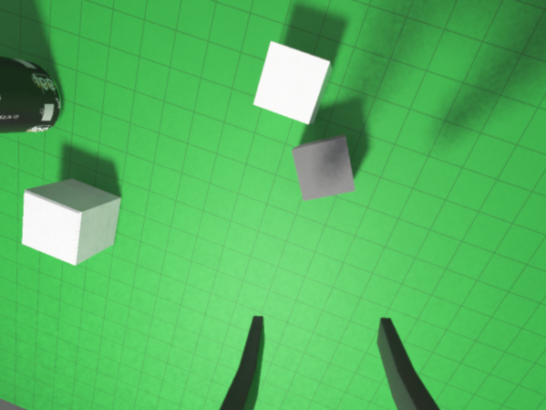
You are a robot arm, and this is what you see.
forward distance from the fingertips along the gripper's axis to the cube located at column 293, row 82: 10 cm
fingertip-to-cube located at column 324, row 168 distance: 10 cm
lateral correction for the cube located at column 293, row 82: left
